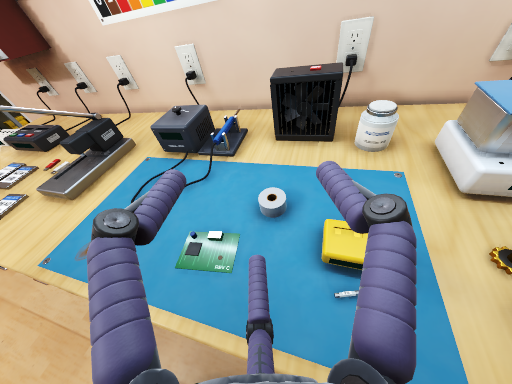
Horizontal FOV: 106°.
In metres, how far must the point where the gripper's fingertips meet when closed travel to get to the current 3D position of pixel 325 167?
0.05

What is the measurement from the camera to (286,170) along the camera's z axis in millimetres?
446

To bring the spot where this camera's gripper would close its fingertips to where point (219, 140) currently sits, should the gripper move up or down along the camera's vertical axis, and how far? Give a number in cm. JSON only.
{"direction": "up", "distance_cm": 14.3}

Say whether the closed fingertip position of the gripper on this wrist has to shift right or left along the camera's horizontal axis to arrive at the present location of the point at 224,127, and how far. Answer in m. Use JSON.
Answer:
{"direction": "left", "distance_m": 0.082}

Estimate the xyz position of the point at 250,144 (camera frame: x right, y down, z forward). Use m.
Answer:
(-0.016, -0.134, 0.546)

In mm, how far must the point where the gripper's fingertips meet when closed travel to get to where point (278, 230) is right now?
224

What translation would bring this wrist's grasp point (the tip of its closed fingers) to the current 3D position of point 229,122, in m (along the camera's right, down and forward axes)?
(-0.071, -0.205, 0.404)

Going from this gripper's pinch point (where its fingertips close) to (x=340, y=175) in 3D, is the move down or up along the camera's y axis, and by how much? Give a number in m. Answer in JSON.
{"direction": "up", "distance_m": 0.021}

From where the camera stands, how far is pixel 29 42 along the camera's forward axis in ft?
2.29

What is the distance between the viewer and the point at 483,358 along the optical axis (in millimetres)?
202

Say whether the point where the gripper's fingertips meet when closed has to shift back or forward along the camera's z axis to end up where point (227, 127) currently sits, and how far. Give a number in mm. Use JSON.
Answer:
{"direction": "forward", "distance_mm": 392}

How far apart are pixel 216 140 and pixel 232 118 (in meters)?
0.11

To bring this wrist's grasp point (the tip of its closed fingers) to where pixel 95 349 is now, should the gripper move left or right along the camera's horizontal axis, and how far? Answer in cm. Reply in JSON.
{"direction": "left", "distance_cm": 3.8}

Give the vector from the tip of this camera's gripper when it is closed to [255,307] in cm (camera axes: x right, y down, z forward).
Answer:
(0.1, 6.0, -0.6)

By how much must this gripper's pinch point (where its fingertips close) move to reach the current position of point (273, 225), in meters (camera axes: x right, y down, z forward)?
(0.033, 0.048, 0.222)

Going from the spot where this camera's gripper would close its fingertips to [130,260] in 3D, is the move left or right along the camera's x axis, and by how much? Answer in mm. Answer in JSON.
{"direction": "left", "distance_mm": 40}

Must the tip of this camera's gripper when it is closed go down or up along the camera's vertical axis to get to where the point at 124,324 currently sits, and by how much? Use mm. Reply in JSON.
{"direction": "down", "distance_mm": 22}

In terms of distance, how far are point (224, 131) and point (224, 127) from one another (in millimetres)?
15

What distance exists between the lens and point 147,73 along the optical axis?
725mm
